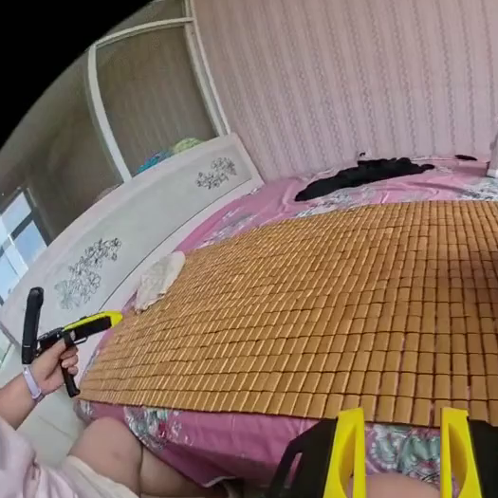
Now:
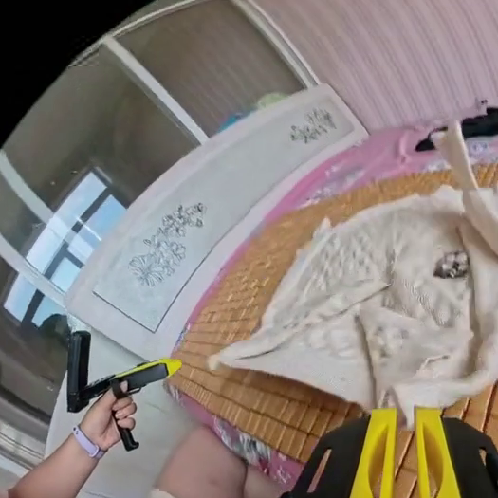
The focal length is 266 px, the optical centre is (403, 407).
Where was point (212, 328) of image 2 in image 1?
[121, 347]
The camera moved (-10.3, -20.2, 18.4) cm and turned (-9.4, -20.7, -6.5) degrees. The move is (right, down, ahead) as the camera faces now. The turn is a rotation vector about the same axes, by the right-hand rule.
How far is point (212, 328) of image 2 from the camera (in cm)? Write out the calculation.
In image 1: (121, 347)
Lens distortion: too large to triangulate
Depth by eye ≈ 76.2 cm
